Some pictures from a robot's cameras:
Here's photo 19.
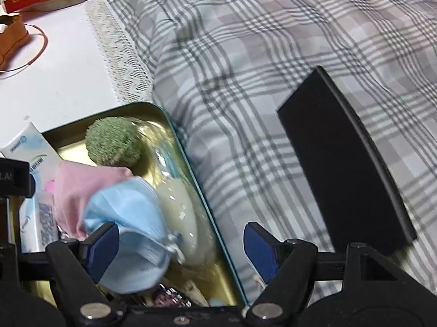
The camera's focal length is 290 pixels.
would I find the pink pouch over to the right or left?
left

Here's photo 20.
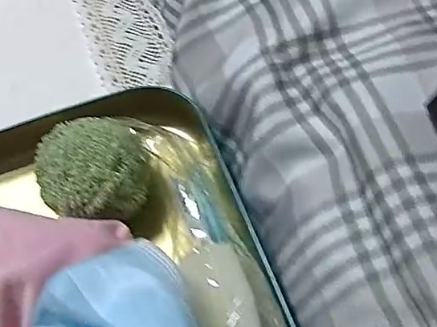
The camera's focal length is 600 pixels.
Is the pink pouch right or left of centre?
left

